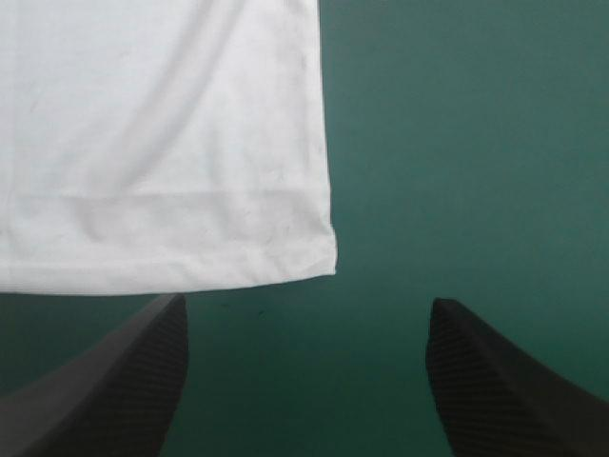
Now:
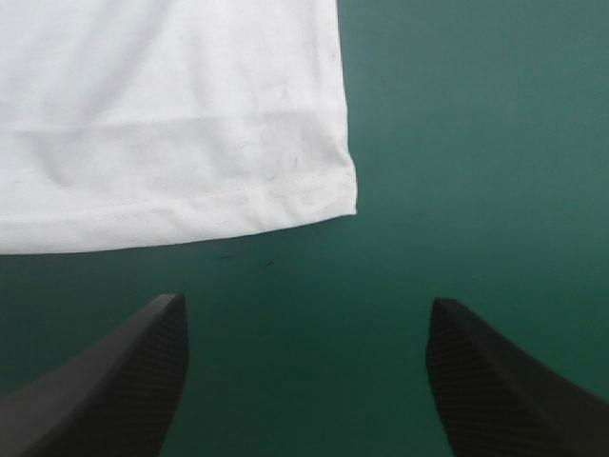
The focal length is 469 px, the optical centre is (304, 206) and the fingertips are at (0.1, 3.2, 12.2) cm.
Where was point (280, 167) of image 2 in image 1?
[275, 233]
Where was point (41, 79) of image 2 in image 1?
[88, 157]
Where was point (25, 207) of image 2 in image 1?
[63, 256]
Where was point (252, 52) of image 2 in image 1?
[256, 144]
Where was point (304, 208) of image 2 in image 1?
[292, 266]
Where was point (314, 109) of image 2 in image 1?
[303, 189]
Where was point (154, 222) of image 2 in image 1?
[168, 272]
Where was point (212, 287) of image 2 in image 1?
[212, 330]
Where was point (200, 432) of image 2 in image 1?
out of view
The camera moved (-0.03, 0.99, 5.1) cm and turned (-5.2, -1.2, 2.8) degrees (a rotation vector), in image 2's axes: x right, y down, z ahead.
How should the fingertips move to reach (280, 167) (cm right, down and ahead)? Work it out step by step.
In image 1: (275, 233)
Lens distortion: small
With the camera's turn undone = (275, 233) rotated by (5.2, 1.2, -2.8) degrees = (285, 192)
Parallax in y = 192 - 167 = 25 px
Pixels from centre = 192 - 206 = -14 px
Depth = (focal length * move down - pixels from centre * move ahead) / parallax = (469 * 0.99 - (-14) * 5.1) / 25 = (464.31 - (-71.4)) / 25 = 535.71 / 25 = 21.4 cm
Right of the camera = (x - centre x) * depth / focal length = (280 - 304) * 21.4 / 469 = -1.1 cm
Down from the camera = (y - centre y) * depth / focal length = (167 - 206) * 21.4 / 469 = -1.8 cm
From the fingertips = (right, down, depth) - fingertips = (-1.1, -1.8, 21.4) - (0.1, 3.2, 12.2) = (-1.2, -5.0, 9.2) cm
If I closed now, would that point be between the fingertips? no
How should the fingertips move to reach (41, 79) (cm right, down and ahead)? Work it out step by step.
In image 1: (88, 157)
Lens distortion: small
With the camera's turn undone = (88, 157) rotated by (5.2, 1.2, -2.8) degrees = (94, 125)
Parallax in x = 94 - 41 = 53 px
Pixels from centre = 94 - 304 = -210 px
Depth = (focal length * move right - pixels from centre * move ahead) / parallax = (469 * (-0.03) - (-210) * 5.1) / 53 = (-14.07 - (-1071)) / 53 = 1056.93 / 53 = 19.9 cm
Right of the camera = (x - centre x) * depth / focal length = (41 - 304) * 19.9 / 469 = -11.2 cm
Down from the camera = (y - centre y) * depth / focal length = (79 - 206) * 19.9 / 469 = -5.4 cm
From the fingertips = (right, down, depth) - fingertips = (-11.2, -5.4, 19.9) - (0.1, 3.2, 12.2) = (-11.3, -8.6, 7.7) cm
If I closed now, would that point be between the fingertips? no
